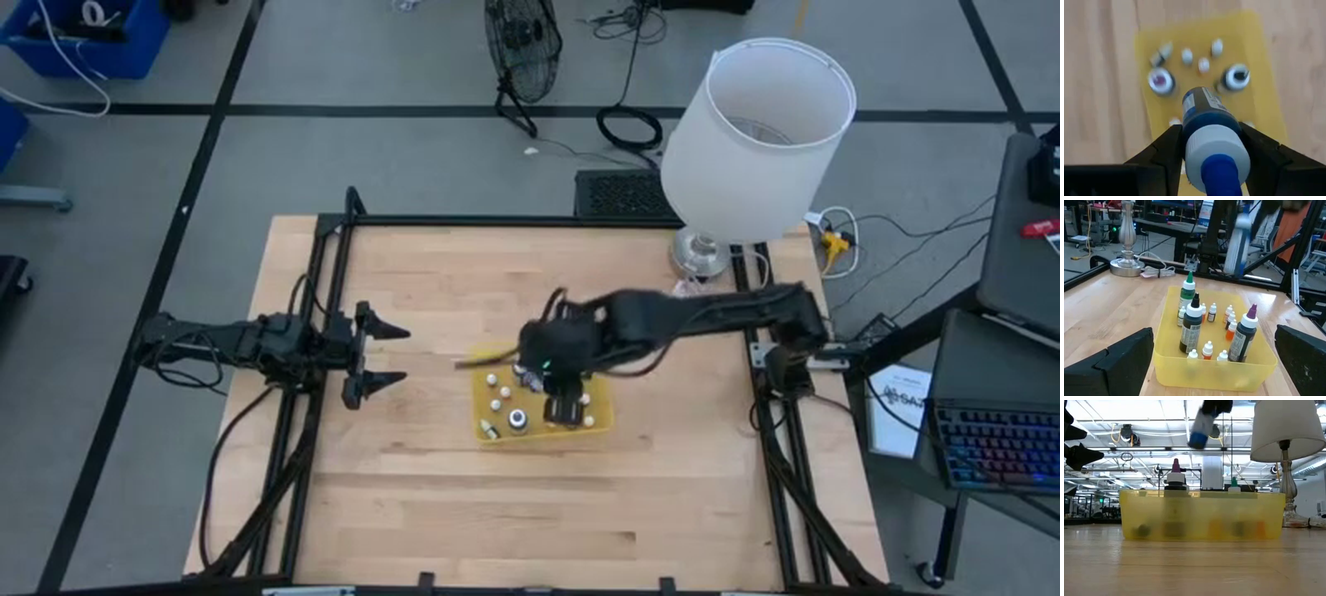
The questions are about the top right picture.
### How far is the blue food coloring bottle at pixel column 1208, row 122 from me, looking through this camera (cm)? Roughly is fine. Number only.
9

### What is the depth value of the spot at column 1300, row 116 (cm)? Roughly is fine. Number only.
32

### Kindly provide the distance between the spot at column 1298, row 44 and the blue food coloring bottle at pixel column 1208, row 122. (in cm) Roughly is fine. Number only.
33

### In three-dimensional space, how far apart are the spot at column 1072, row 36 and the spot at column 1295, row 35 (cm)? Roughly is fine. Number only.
42

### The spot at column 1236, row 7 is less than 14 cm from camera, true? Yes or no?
no

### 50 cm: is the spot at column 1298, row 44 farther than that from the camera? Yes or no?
no

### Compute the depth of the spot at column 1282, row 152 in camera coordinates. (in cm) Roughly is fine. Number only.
7

